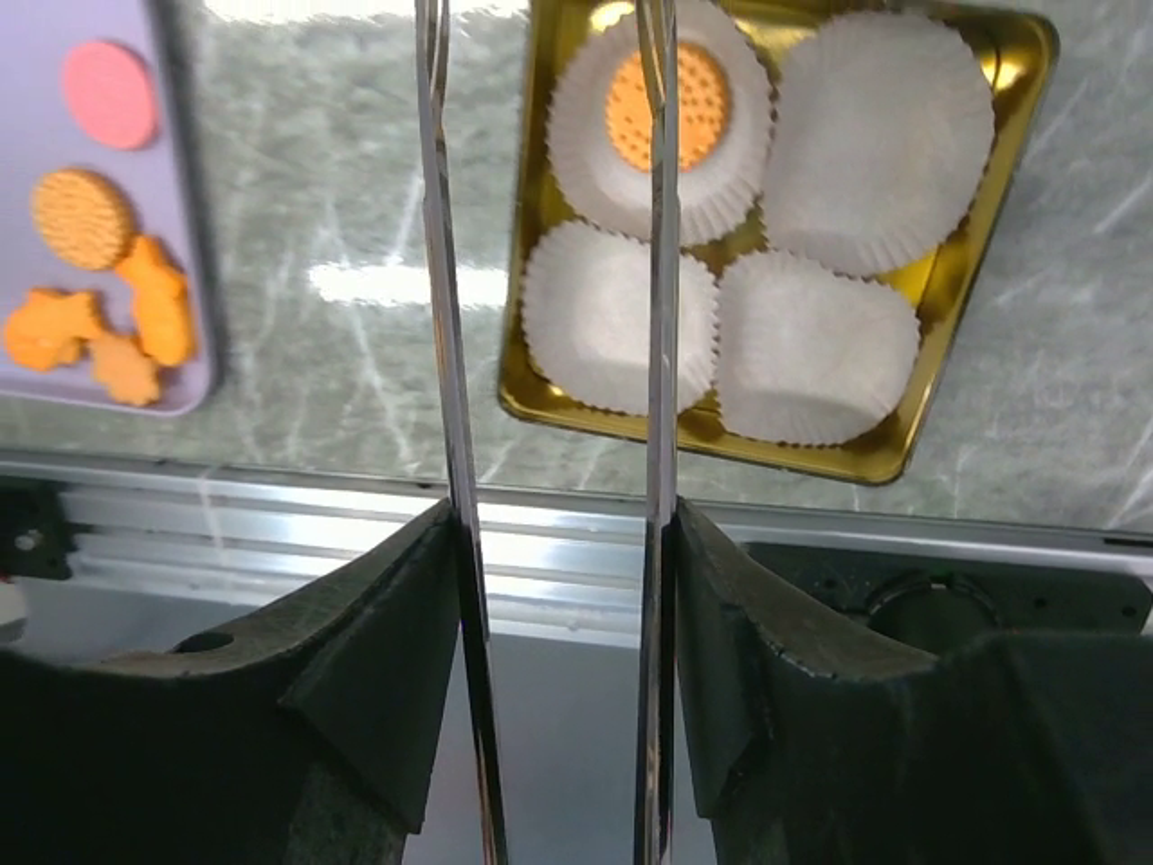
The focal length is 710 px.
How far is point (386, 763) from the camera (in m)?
0.09
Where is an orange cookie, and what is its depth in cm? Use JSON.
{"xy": [81, 215], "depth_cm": 33.7}
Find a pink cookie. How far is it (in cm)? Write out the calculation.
Location: (110, 94)
Opposite edges: (109, 44), (109, 146)
Size in the image = 146 - 44 = 102 px
Physical size ~ 4.3 cm
Distance = focal length * physical size / size in the image = 710 * 4.3 / 102 = 29.9 cm
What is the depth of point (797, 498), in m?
0.35
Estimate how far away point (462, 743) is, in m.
0.46
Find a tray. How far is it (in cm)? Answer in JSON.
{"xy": [1015, 44], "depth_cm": 24.0}
